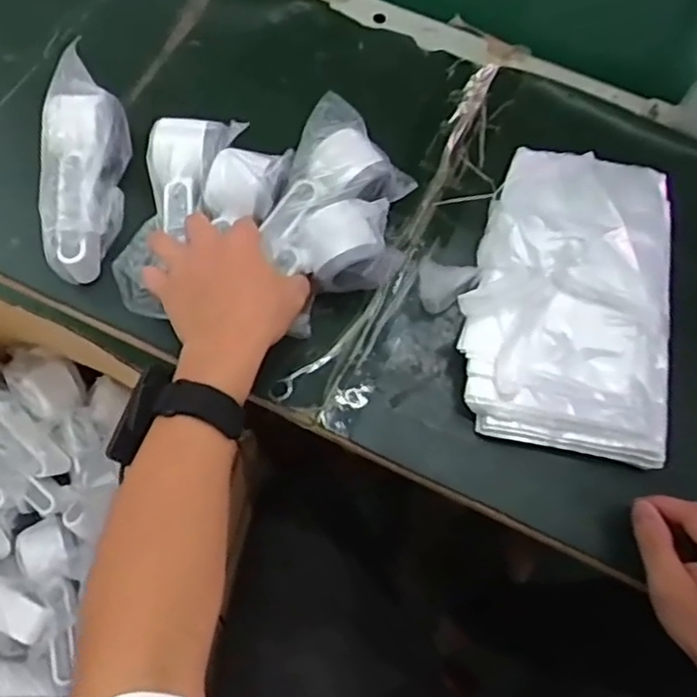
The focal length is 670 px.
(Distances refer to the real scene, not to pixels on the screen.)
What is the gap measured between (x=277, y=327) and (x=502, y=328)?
0.564ft

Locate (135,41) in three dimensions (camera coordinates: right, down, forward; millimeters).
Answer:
(-212, -306, 666)

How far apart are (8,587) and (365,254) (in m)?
0.517

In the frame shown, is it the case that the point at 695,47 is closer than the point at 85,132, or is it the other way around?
the point at 85,132

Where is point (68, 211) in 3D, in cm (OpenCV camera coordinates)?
(-22.1, -10.8, 52.7)

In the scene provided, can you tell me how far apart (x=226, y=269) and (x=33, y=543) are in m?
0.463

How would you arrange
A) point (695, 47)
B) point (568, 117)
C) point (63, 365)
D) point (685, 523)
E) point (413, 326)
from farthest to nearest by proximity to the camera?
point (695, 47) → point (63, 365) → point (568, 117) → point (413, 326) → point (685, 523)

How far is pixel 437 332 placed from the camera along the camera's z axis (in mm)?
556

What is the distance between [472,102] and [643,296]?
249 mm

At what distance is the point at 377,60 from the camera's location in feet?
2.175

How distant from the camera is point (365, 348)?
547mm

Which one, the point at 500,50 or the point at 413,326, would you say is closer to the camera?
the point at 413,326

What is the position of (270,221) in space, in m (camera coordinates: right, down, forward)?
(-0.062, -0.102, 0.535)

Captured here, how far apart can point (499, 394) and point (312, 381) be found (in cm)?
14.7

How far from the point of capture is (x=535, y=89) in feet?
2.001

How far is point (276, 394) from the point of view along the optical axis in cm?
53.5

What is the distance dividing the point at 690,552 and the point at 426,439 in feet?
0.647

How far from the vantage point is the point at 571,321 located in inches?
20.41

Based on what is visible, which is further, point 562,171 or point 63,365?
point 63,365

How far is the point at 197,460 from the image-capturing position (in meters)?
0.413

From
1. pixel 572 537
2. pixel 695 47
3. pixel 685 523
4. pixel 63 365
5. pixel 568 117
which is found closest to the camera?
pixel 685 523

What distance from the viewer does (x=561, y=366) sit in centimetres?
51.0

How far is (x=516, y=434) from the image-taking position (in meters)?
0.509
